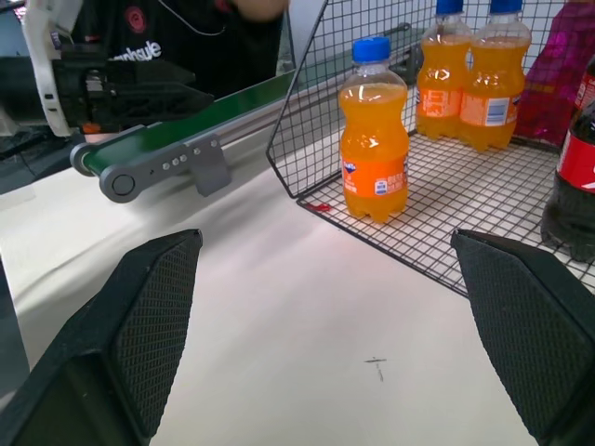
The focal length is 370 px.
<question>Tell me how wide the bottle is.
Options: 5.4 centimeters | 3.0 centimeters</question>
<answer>5.4 centimeters</answer>
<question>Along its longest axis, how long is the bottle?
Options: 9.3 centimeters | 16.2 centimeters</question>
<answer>16.2 centimeters</answer>
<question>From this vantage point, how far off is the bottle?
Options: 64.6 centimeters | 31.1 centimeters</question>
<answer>31.1 centimeters</answer>
